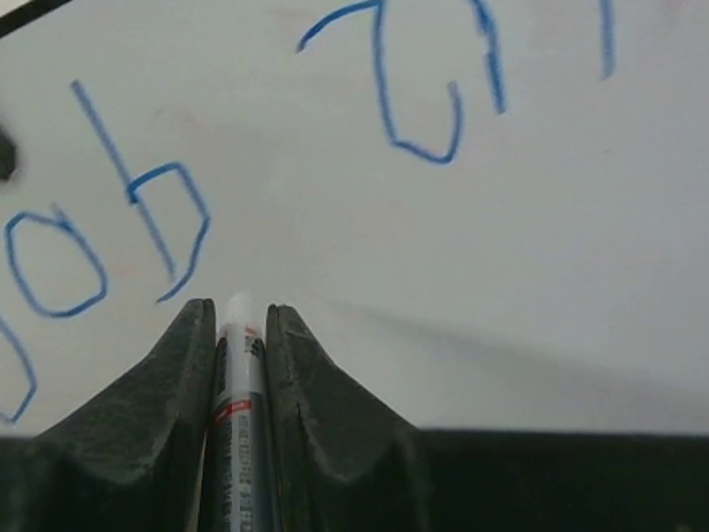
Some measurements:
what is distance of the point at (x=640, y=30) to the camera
Depth: 22.1 cm.
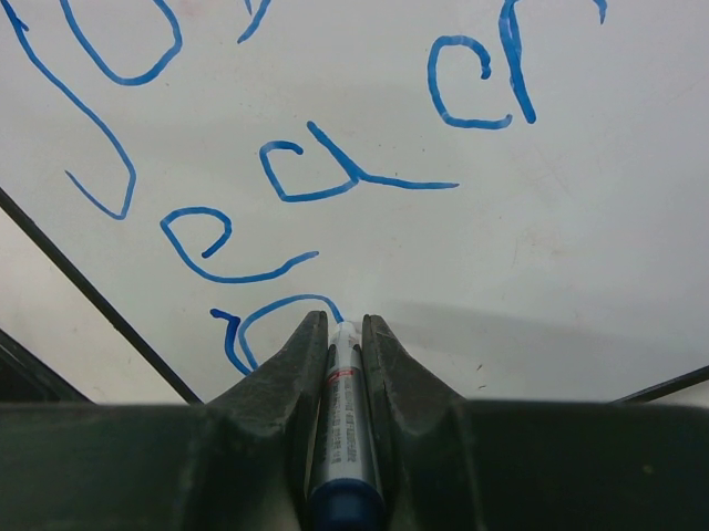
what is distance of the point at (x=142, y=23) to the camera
Depth: 14.5 cm.
